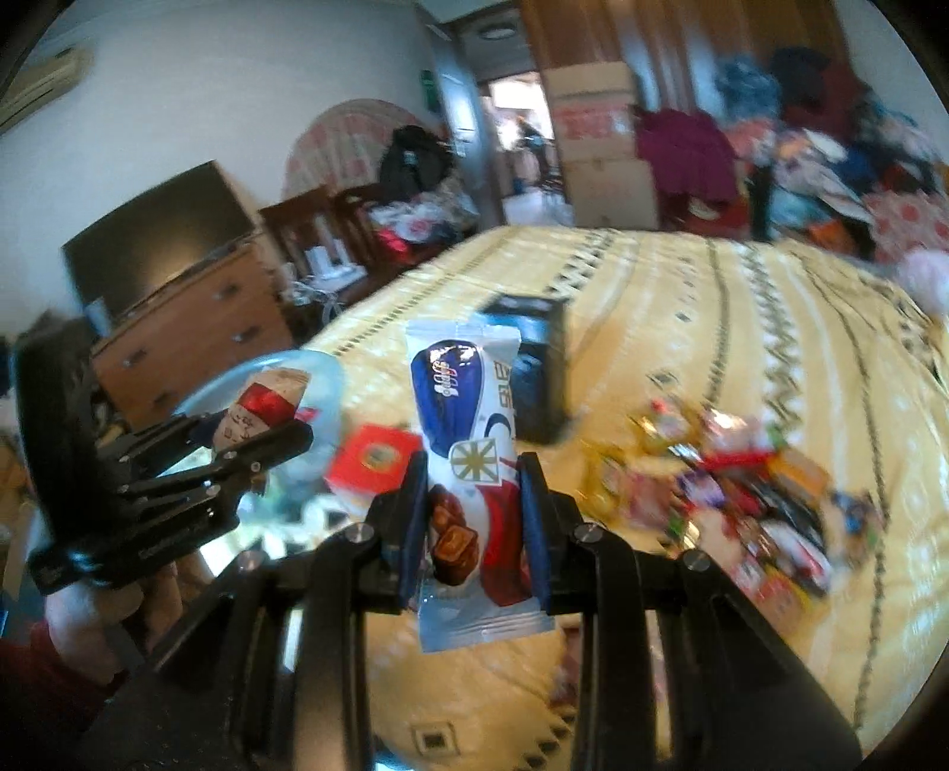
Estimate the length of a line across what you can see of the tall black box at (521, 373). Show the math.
Real span ≈ 18.9 cm
Edge pixels: (520, 296), (523, 439)
Apparent span = sqrt((523 - 520)^2 + (439 - 296)^2) = 143 px
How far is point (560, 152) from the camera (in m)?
1.473
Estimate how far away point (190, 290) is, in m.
1.001
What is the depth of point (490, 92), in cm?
384.3
